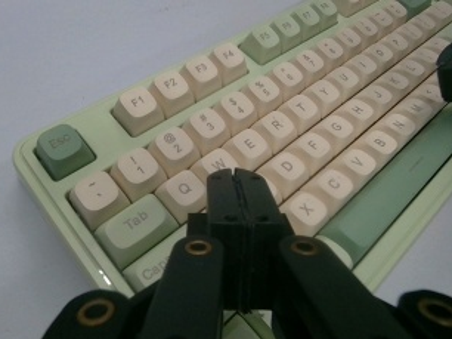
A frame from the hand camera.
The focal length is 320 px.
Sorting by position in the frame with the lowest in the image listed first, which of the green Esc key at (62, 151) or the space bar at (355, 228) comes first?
the space bar
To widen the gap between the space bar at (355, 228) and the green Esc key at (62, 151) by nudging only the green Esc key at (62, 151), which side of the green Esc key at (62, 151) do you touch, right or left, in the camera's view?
right
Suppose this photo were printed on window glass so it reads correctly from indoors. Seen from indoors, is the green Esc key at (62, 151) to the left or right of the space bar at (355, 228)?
left
